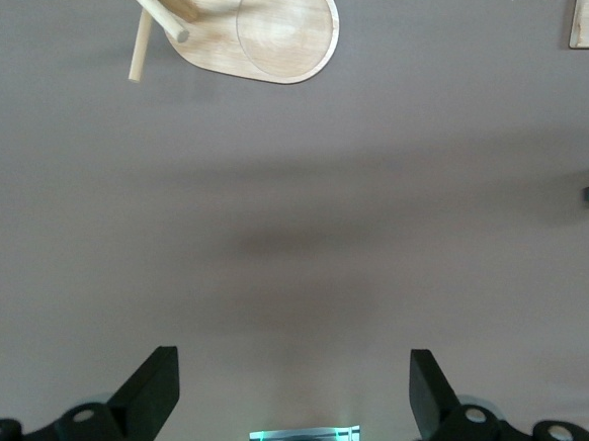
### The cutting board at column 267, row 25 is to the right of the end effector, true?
No.

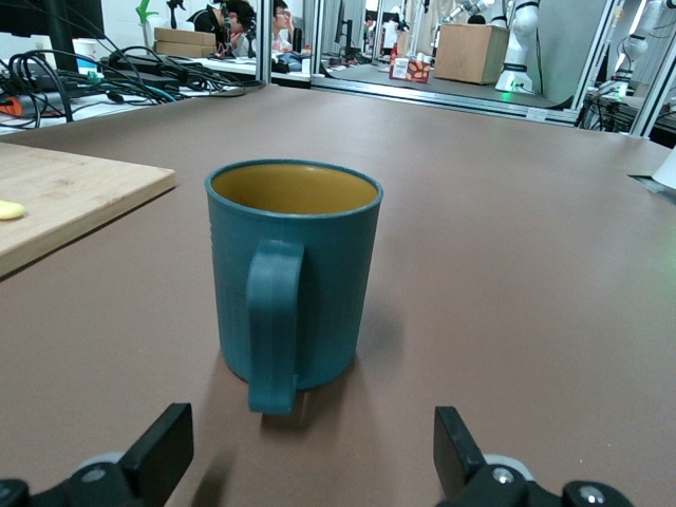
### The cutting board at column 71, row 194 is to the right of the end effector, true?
No.

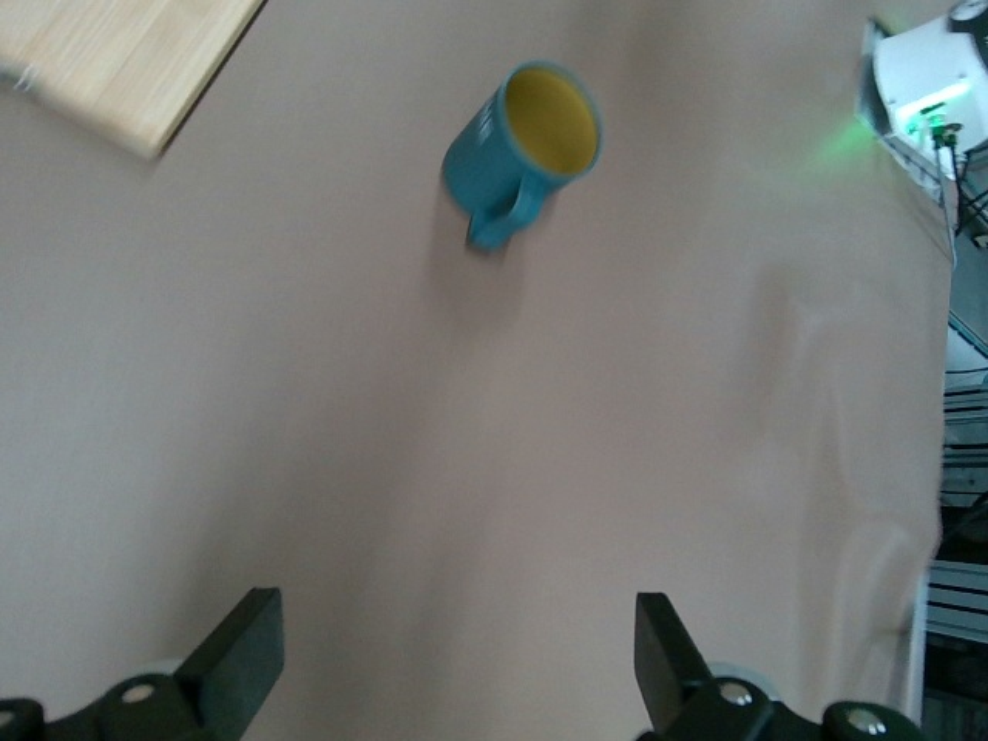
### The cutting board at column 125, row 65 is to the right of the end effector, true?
No.

